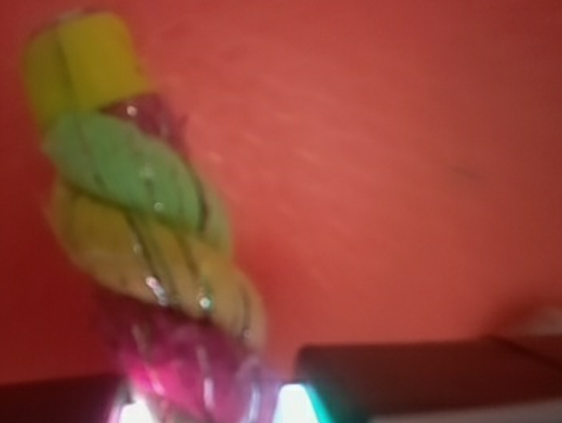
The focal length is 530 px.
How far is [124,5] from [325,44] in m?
0.035

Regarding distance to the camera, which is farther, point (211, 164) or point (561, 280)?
point (561, 280)

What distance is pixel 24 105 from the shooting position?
83 mm

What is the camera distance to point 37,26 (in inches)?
3.24

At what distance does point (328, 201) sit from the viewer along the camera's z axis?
0.326ft

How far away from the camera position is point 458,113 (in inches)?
4.10

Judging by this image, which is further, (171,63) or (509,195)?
(509,195)

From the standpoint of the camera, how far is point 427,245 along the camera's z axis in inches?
4.20

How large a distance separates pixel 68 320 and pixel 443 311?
0.073 meters

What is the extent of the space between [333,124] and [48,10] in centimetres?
5.2

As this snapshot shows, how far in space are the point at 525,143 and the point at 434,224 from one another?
0.025 m

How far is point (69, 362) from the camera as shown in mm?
89

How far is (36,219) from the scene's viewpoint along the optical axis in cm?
8.5

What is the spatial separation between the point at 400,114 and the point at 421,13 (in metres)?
0.018

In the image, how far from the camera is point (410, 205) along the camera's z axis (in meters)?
0.104

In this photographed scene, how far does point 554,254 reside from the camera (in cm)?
11.5

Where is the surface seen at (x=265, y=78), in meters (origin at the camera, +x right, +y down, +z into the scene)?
(-0.003, -0.023, 0.093)

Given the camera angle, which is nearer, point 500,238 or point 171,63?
point 171,63

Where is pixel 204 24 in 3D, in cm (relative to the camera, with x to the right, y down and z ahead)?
(-1.3, -3.1, 8.8)

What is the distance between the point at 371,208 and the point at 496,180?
2.7cm

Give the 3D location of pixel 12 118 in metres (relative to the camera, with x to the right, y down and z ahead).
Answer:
(-0.044, -0.016, 0.083)
